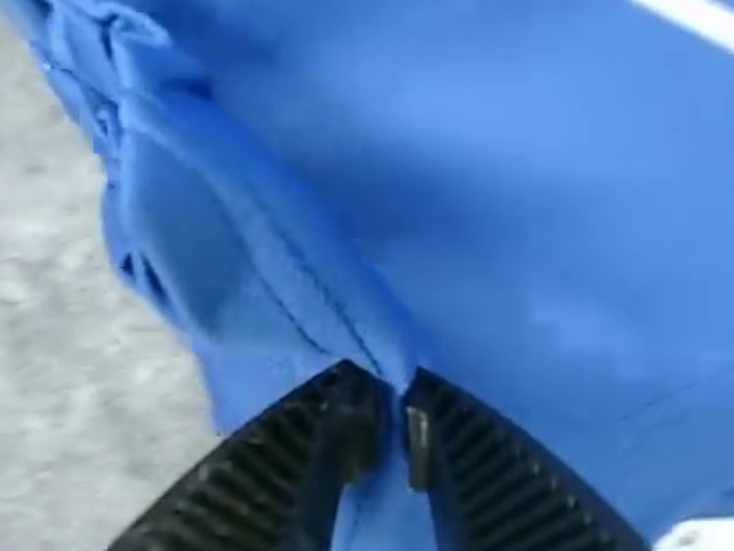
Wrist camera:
Could you figure out which of the surface at (471, 461) and the surface at (659, 518) is farther away? -> the surface at (659, 518)
need distance the surface at (659, 518) to the surface at (13, 394)
Give it in inches. -> 5.8 in
I'd like the distance from the camera to the surface at (604, 207). Give it in inches. -> 5.6 in
Does the gap between the lens and the surface at (13, 394) exceed 4 in? Return a boolean. -> true
Tell me by how much the surface at (150, 483) is farther from the camera than the surface at (244, 452). Give it in inches. -> 3.6 in
Find the distance between the surface at (471, 461) and the surface at (150, 483). Give it in inches. -> 4.6 in
